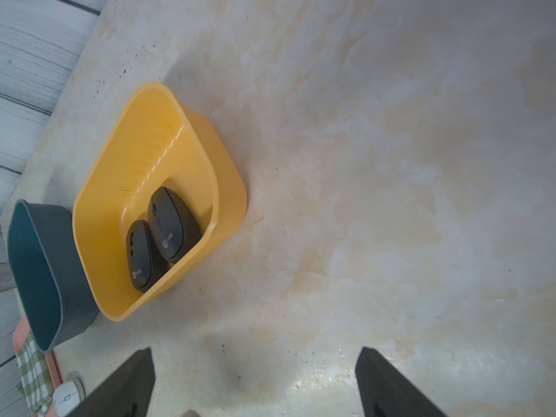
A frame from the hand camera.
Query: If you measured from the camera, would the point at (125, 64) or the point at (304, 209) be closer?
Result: point at (304, 209)
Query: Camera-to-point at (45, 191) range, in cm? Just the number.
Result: 47.5
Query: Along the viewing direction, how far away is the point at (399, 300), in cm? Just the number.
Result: 18.7
